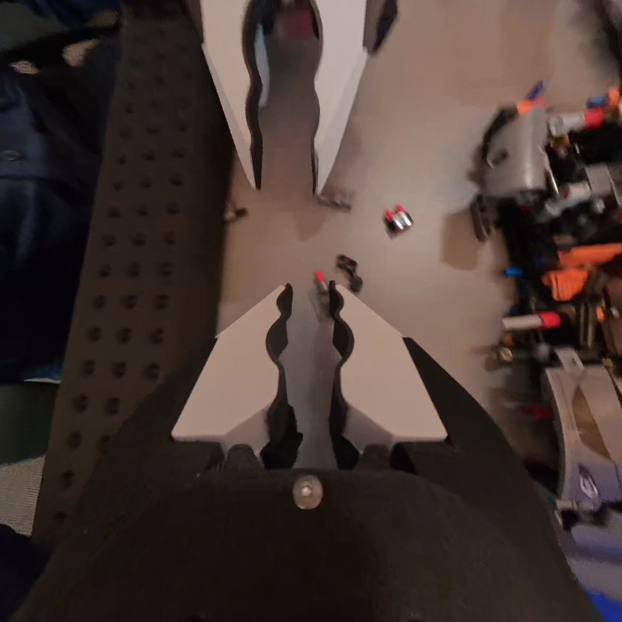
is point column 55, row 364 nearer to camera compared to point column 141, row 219 No.
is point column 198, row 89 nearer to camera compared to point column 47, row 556 No.
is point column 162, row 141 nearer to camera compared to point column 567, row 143 No.
